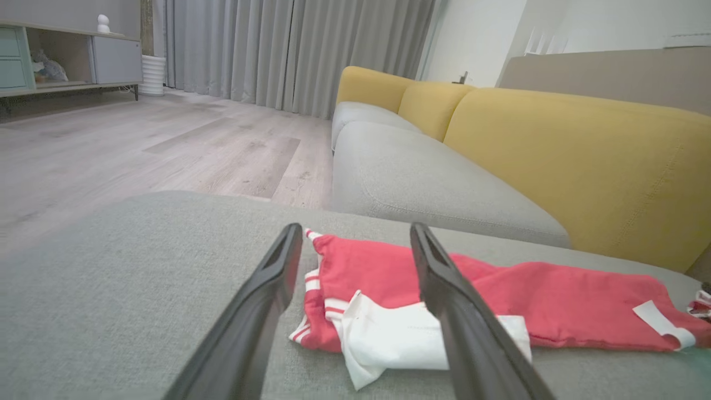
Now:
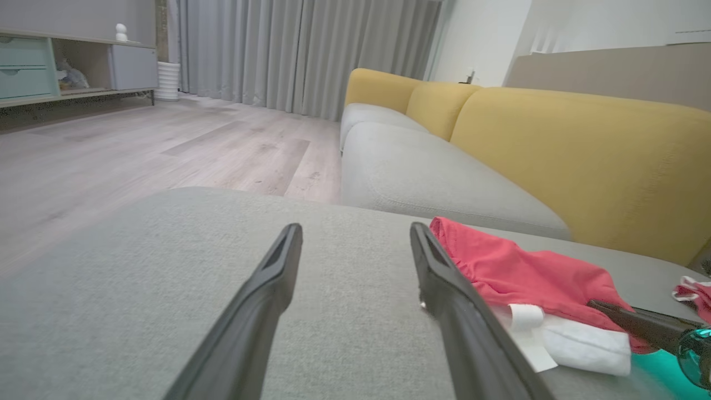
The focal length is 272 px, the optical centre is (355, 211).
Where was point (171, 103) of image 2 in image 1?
[156, 98]
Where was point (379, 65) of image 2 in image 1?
[371, 63]
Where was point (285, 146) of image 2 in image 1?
[274, 145]
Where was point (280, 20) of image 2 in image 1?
[271, 15]
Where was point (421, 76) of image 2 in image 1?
[413, 76]
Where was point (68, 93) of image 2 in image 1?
[44, 86]
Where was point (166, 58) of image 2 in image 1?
[151, 51]
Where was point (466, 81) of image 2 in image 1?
[459, 81]
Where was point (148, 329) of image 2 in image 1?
[93, 382]
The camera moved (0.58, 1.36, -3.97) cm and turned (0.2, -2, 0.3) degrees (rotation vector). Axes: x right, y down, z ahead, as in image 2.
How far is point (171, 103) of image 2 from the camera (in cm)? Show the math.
Same point in image 1: (156, 98)
Lens distortion: small
Corrected for the turn = (156, 98) rotated by (-0.2, 2, -0.3) degrees = (170, 103)
Shift in x = 170 - 171 = -1 px, too small to triangulate
Depth by eye ≈ 263.2 cm
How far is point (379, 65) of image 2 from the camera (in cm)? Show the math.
Same point in image 1: (371, 63)
Lens distortion: small
Corrected for the turn = (371, 63) rotated by (-0.2, 2, -0.3) degrees = (380, 64)
Shift in x = 380 - 379 = 1 px, too small to triangulate
Depth by eye ≈ 332.0 cm
